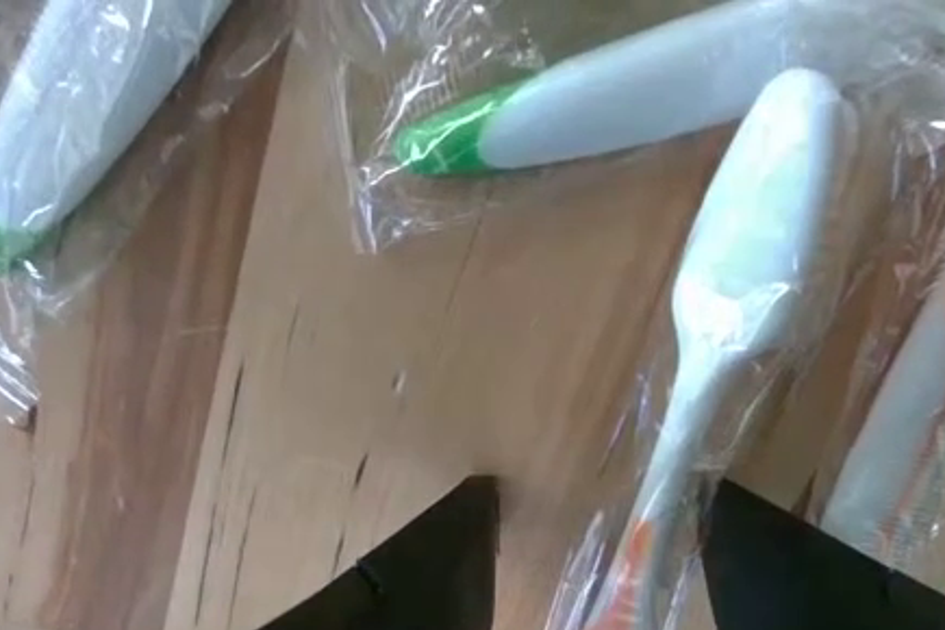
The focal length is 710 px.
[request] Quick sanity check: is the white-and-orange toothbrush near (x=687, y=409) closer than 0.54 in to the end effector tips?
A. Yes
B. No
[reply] B.
